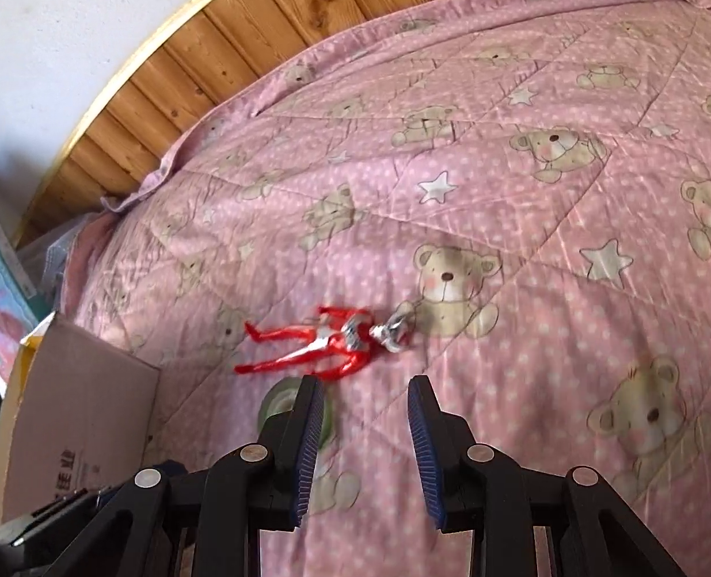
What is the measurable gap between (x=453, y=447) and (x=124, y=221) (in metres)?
0.746

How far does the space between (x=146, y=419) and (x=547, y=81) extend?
1.526 feet

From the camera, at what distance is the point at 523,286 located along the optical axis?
0.168 m

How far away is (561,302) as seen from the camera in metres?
0.153

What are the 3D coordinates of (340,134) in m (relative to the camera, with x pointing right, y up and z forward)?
(-0.016, 0.159, 0.343)

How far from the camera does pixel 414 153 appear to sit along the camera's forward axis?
264 mm

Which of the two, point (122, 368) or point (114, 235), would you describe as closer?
point (122, 368)

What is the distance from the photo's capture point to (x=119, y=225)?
0.613 meters

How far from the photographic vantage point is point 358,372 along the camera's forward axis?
192mm

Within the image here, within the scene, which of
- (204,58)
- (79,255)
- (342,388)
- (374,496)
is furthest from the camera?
(79,255)

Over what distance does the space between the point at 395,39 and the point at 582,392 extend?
457 millimetres

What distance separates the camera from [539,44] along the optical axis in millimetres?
272

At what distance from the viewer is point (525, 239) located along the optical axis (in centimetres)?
18.0

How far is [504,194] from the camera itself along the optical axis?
0.665 feet

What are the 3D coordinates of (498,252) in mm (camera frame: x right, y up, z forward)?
(79, 20, 185)

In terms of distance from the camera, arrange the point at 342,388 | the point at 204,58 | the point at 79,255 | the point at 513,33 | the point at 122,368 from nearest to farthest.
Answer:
the point at 342,388 → the point at 122,368 → the point at 513,33 → the point at 204,58 → the point at 79,255

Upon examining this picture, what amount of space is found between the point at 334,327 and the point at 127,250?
17.94 inches

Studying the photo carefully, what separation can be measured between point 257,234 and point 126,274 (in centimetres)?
27.8

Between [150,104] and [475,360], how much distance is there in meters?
0.622

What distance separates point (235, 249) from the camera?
327 mm

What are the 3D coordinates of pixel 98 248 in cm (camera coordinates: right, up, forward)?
(-52.9, 8.4, 58.7)

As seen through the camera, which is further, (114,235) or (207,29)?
(114,235)

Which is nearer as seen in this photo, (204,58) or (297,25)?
(297,25)
